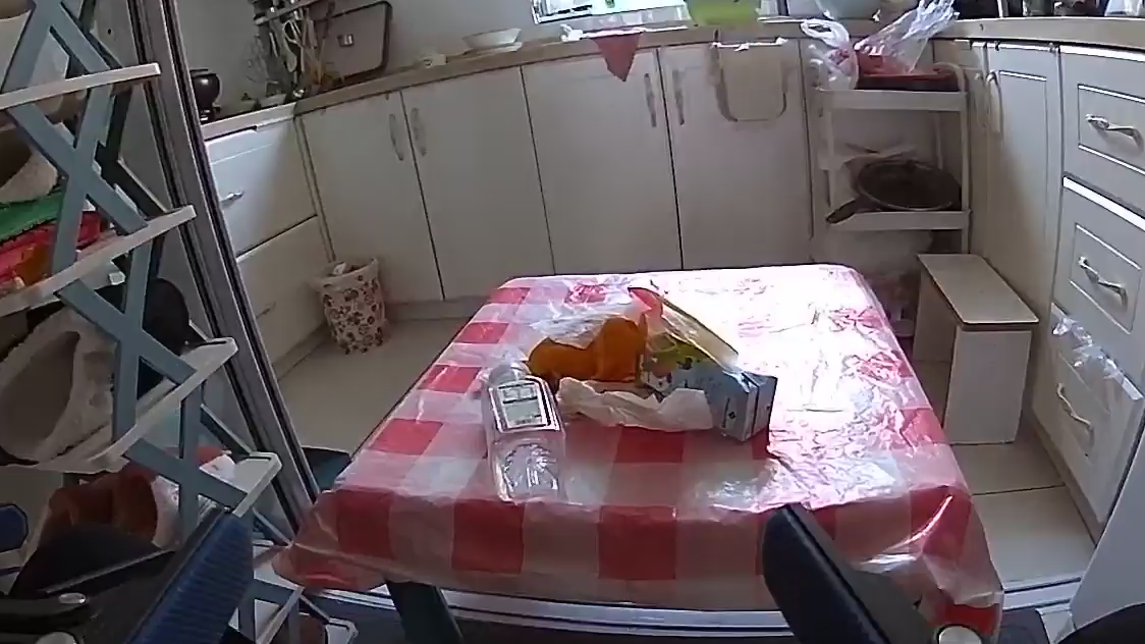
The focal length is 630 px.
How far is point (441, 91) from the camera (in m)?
1.652
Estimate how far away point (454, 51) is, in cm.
204.6
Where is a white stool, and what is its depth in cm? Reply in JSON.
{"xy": [977, 326], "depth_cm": 85.9}
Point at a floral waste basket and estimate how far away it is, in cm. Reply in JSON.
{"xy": [355, 308], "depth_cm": 182.4}
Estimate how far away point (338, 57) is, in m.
2.074
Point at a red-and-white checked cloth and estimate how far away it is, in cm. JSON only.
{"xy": [660, 520], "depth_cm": 40.0}
